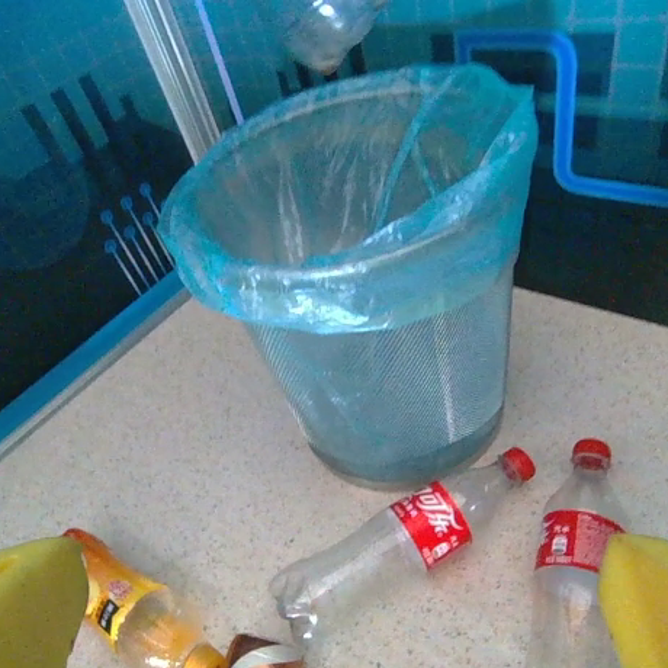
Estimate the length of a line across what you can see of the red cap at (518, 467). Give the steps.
Actual size ~ 3.0 cm
Edges: (507, 450), (527, 480)
Size in the image = sqrt((527 - 507)**2 + (480 - 450)**2) = 36 px
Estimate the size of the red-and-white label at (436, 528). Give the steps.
Actual size ~ 5.4 cm
Edges: (415, 492), (451, 552)
Size in the image = sqrt((451 - 415)**2 + (552 - 492)**2) = 70 px
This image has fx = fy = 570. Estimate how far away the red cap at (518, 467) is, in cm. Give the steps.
Depth = focal length * actual size / size in the image = 570 * 3.0 / 36 = 47.5 cm
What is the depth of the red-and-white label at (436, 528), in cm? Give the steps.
Depth = focal length * actual size / size in the image = 570 * 5.4 / 70 = 44.0 cm
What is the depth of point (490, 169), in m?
0.338
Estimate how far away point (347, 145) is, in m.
0.522
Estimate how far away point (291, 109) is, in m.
0.505
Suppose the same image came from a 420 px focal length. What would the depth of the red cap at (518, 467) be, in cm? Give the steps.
Depth = focal length * actual size / size in the image = 420 * 3.0 / 36 = 35.0 cm
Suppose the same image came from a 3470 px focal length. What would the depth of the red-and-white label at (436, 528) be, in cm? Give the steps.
Depth = focal length * actual size / size in the image = 3470 * 5.4 / 70 = 267.7 cm
